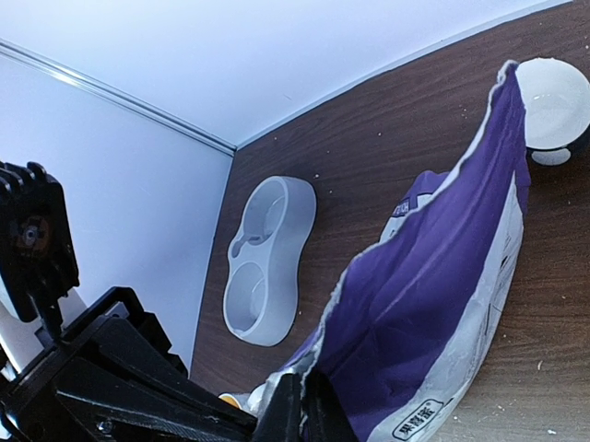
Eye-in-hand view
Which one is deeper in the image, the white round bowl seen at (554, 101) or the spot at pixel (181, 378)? the white round bowl seen at (554, 101)
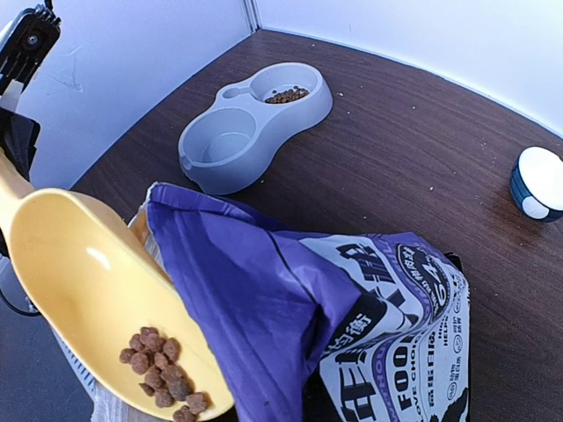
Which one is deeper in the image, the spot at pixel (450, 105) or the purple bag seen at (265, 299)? the spot at pixel (450, 105)
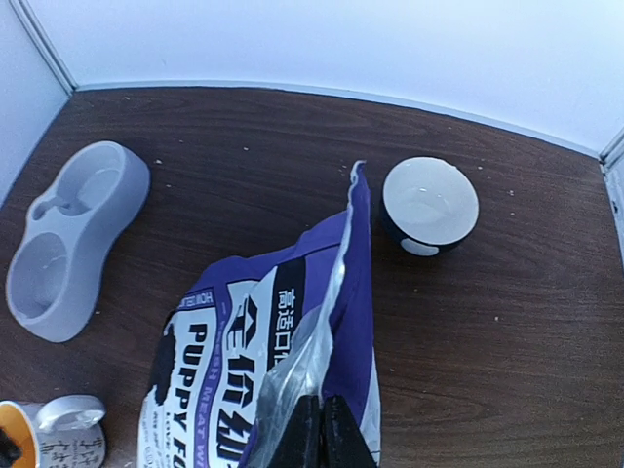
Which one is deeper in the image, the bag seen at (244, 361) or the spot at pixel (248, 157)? the spot at pixel (248, 157)
